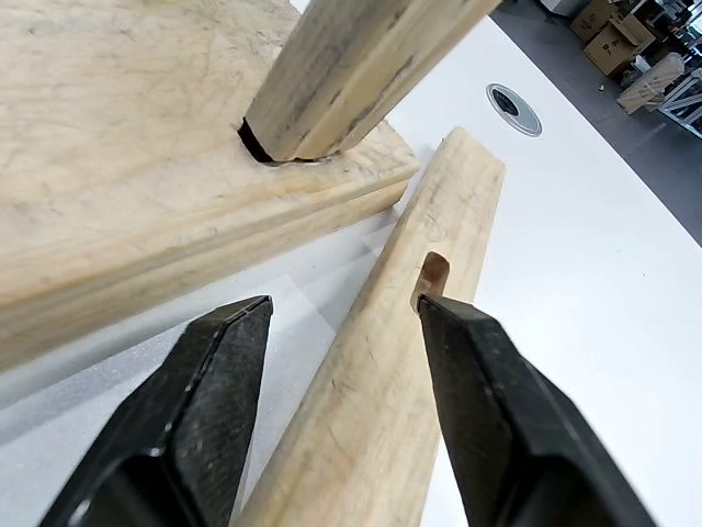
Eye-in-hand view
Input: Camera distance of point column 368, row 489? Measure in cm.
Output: 9.1
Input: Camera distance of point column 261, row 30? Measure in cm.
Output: 14.3
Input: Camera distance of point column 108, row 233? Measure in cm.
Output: 7.8
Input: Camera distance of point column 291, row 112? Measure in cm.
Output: 9.8
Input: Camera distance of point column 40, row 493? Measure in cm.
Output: 7.5
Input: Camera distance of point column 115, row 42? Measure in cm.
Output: 10.5
